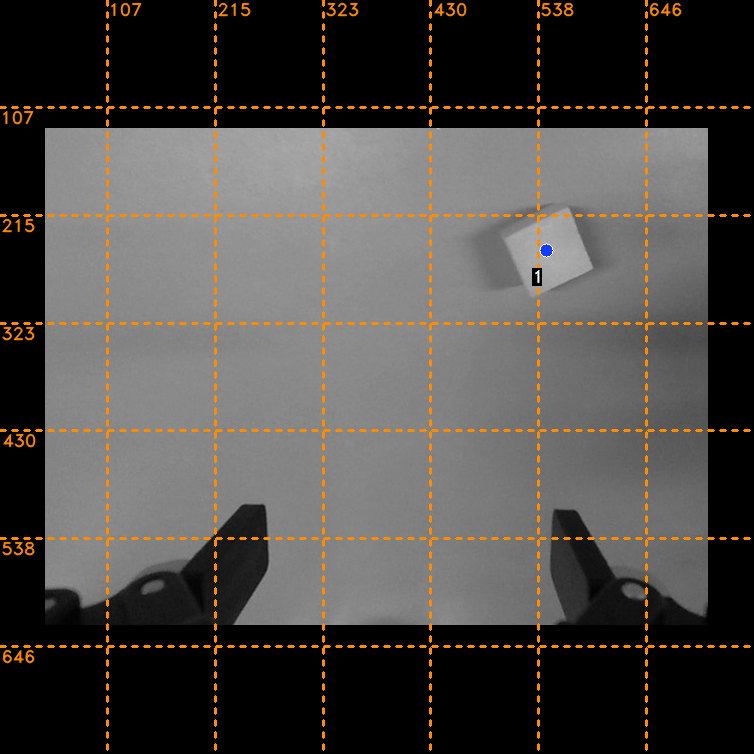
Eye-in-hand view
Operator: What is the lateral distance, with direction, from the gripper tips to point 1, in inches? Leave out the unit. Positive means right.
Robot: 4.0
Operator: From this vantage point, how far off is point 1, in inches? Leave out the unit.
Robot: 16.6
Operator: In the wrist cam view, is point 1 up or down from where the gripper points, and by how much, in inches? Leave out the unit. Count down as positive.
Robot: -5.0
